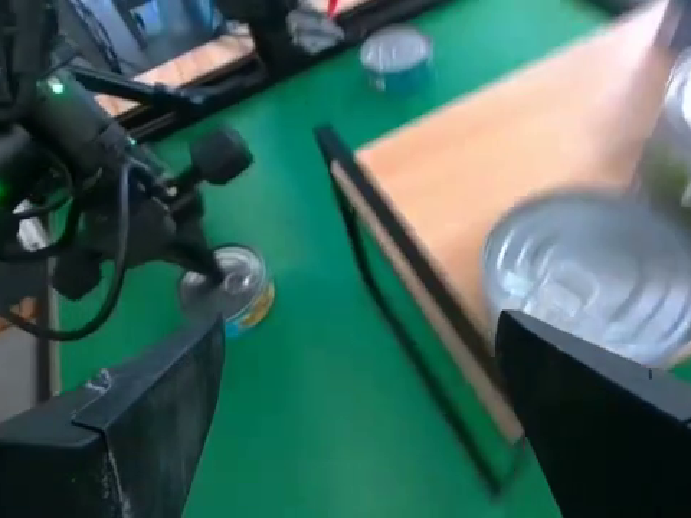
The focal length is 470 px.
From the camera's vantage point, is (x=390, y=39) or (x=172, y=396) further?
(x=390, y=39)

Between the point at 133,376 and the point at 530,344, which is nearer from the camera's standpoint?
the point at 133,376

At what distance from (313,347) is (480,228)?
19.7 centimetres

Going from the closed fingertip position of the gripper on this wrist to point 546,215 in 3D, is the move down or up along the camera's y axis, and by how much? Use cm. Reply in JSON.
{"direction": "up", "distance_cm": 3.8}

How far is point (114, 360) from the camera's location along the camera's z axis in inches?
17.02

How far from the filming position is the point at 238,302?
0.413 meters

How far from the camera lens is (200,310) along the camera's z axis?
1.387ft

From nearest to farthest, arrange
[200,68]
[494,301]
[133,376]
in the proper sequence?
[133,376]
[494,301]
[200,68]

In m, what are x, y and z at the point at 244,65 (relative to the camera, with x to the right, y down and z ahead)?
(-0.139, -0.265, 0.634)

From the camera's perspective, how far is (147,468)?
67mm

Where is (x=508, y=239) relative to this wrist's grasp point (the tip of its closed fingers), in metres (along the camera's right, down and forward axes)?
(0.067, -0.027, 0.102)

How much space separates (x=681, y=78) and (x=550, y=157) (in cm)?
7.8

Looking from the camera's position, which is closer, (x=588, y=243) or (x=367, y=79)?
(x=588, y=243)

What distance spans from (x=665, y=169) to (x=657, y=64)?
0.454 feet

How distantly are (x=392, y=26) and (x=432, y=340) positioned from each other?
17.94 inches

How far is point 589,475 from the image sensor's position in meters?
0.079

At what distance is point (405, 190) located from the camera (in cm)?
28.3

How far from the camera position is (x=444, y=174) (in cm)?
28.4

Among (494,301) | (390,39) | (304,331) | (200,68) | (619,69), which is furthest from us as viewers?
(200,68)

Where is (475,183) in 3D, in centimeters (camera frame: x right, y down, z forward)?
(7.5, -4.4, 27.5)

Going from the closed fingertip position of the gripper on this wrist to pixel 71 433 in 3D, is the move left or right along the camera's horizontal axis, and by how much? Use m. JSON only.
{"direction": "left", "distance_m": 0.039}

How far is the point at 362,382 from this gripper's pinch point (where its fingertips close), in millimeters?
276

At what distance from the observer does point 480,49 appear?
0.571 metres

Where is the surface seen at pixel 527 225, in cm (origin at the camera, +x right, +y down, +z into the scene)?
(8.2, -1.5, 21.5)

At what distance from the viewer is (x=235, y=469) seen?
13.99 inches

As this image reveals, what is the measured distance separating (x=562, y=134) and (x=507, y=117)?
1.38 inches

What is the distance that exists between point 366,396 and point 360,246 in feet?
0.392
